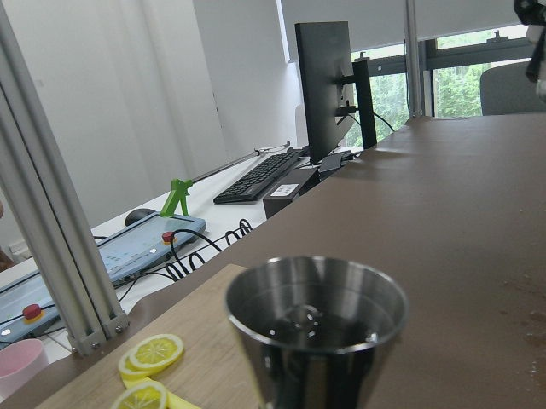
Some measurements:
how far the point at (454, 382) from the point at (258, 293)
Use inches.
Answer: about 11.2 inches
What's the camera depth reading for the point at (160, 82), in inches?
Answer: about 95.2 inches
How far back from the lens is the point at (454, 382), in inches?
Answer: about 14.1 inches
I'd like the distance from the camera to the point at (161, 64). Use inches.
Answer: about 93.1 inches
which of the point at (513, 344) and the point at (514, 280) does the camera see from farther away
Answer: the point at (514, 280)
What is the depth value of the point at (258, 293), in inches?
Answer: about 6.5 inches
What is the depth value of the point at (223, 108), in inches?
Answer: about 92.1 inches
